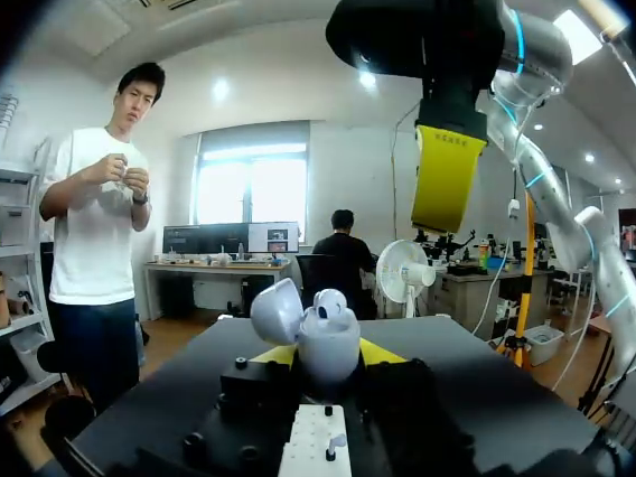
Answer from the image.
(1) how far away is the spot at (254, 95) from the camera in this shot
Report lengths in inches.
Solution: 87.6 inches.
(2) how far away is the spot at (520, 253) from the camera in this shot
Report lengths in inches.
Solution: 81.8 inches.
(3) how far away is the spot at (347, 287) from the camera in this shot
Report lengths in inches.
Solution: 67.8 inches.
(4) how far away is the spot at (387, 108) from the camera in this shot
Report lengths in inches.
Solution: 96.4 inches.
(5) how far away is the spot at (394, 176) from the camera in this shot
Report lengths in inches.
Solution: 110.8 inches.
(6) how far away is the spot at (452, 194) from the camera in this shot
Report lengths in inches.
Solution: 3.2 inches.
